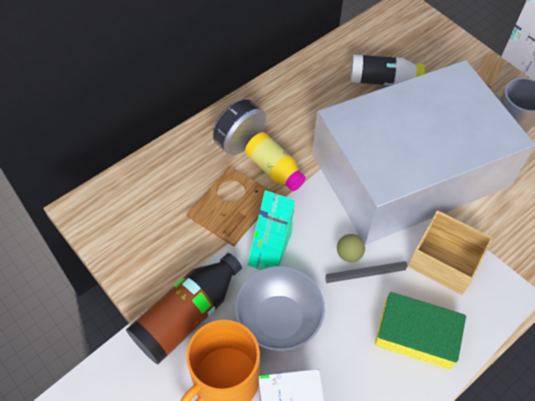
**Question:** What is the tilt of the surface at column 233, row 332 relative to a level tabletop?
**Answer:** 90 deg

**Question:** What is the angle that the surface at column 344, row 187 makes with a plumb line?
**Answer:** 0 deg

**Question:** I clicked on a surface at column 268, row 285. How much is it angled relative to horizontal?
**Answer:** 48 deg

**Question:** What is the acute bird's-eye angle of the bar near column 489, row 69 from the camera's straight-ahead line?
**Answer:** 28 deg

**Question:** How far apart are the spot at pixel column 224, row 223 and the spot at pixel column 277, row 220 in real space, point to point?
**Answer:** 3.9 in

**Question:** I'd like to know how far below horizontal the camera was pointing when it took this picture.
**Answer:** 58 deg

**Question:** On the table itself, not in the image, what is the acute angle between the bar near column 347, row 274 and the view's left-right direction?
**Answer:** 10 deg

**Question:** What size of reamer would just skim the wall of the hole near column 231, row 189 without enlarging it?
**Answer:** 1.7 in

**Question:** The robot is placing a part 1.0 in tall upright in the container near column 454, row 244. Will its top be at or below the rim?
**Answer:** yes

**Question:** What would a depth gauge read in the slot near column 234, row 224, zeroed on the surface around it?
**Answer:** 0.3 in

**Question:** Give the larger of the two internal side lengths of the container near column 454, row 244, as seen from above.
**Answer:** 3.0 in

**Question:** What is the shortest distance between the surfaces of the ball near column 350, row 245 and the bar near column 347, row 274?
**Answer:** 0.4 in

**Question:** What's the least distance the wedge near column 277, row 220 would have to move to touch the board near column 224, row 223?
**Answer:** 0.6 in

